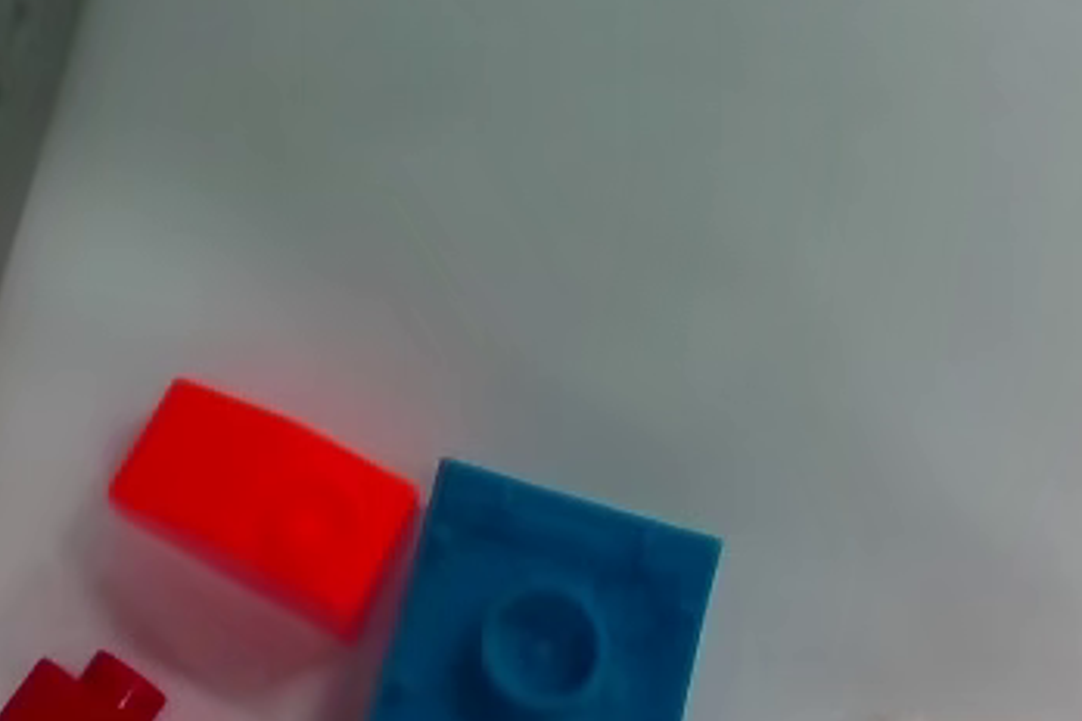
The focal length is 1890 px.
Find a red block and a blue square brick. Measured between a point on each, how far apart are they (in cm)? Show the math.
Red block: at (228, 477), depth: about 20.5 cm
Blue square brick: at (539, 669), depth: about 20.2 cm
Offset across the image: about 3.9 cm
Depth offset = 20.5 - 20.2 = 0.3 cm
Total distance = sqrt(offset across the image^2 + depth offset^2) = sqrt(3.9^2 + 0.3^2) = 3.9 cm
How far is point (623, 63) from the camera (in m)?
0.241
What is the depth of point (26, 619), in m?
0.213
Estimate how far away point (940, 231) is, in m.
0.232
